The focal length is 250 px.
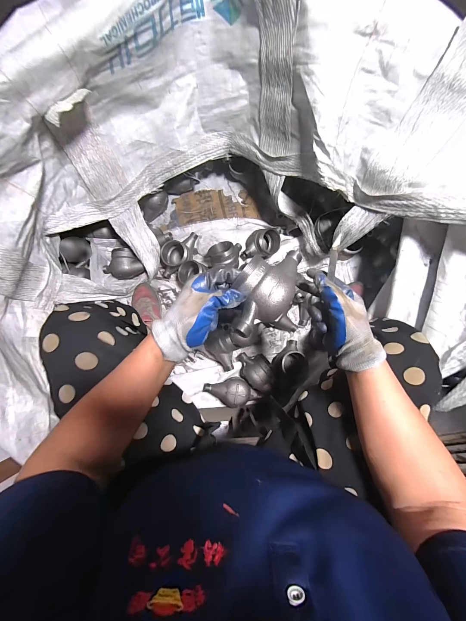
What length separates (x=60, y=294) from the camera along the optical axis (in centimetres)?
72.5

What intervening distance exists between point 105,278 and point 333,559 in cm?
84.6

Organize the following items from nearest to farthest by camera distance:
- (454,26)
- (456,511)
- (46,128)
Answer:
(456,511) → (454,26) → (46,128)

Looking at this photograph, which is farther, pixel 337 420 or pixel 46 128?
pixel 46 128

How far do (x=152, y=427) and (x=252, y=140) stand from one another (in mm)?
724

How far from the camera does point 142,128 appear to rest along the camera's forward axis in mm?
639

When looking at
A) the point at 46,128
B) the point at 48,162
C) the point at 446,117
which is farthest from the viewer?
the point at 48,162

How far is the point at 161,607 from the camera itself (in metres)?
0.145

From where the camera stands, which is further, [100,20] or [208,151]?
[208,151]

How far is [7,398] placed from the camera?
46.1 cm

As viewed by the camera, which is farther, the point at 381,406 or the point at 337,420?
the point at 337,420

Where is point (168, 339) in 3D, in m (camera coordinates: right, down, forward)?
(-0.079, 0.036, 0.308)

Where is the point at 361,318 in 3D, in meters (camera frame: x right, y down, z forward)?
(0.177, 0.010, 0.344)

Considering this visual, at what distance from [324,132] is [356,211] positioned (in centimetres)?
20.2

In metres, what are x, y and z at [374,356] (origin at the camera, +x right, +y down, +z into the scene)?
(0.185, 0.061, 0.327)

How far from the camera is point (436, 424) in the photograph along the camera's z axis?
0.899 metres

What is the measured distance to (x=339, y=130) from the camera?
0.524m

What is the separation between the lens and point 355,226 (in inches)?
24.89

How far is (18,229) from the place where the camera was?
557mm

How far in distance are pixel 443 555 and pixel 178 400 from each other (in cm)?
36.8

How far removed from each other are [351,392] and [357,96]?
573 mm

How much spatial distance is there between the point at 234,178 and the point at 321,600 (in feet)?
3.130

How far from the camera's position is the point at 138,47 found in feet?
1.619
